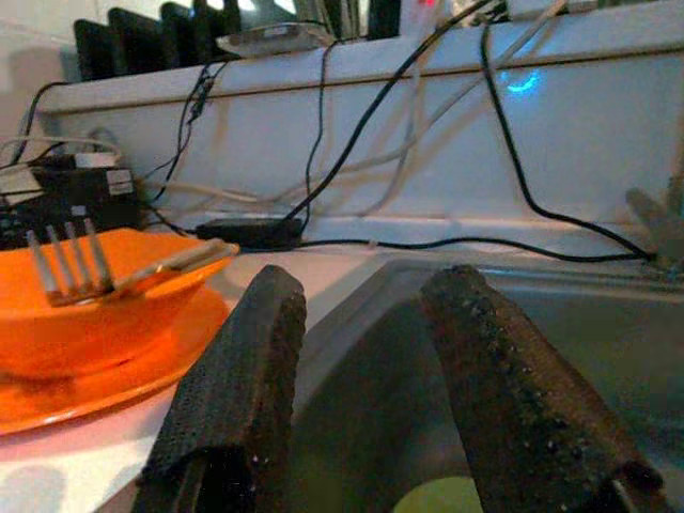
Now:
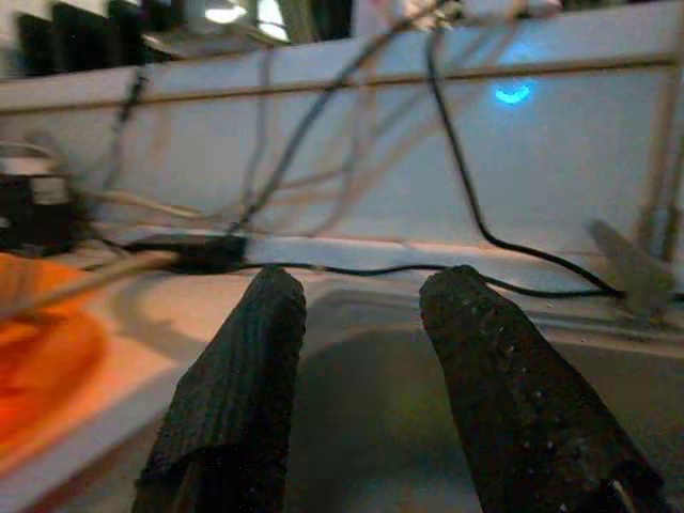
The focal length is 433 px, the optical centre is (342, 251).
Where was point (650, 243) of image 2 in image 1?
[681, 207]
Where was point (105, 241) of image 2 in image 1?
[170, 225]
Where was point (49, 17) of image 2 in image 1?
[105, 22]
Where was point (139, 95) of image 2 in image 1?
[203, 92]
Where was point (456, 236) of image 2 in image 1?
[502, 210]
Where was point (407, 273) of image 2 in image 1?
[454, 245]
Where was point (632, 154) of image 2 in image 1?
[663, 130]
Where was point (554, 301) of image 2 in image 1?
[593, 264]
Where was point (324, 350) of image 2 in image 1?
[399, 307]
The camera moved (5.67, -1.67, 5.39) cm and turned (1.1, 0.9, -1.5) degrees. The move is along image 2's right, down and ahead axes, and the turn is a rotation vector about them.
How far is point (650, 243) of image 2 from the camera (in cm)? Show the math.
Match in image 1: (681, 207)
Lens distortion: small
Corrected for the turn = (681, 207) rotated by (-1.1, -0.9, 1.5) degrees = (671, 225)
Shift in x = 671 − 650 = 21 px
Pixels from centre = 671 − 342 = 329 px
Depth = (focal length × move right − pixels from centre × move ahead) / shift = (433 × 5.67 − 329 × 5.39) / 21 = (2455.11 − 1773.31) / 21 = 681.8 / 21 = 32.5 cm
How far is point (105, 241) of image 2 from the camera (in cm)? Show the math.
Match in image 1: (170, 225)
Lens distortion: small
Corrected for the turn = (170, 225) rotated by (-1.1, -0.9, 1.5) degrees = (163, 229)
Shift in x = 163 − 105 = 58 px
Pixels from centre = 163 − 342 = -179 px
Depth = (focal length × move right − pixels from centre × move ahead) / shift = (433 × 5.67 − (-179) × 5.39) / 58 = (2455.11 − (-964.81)) / 58 = 3419.92 / 58 = 59.0 cm
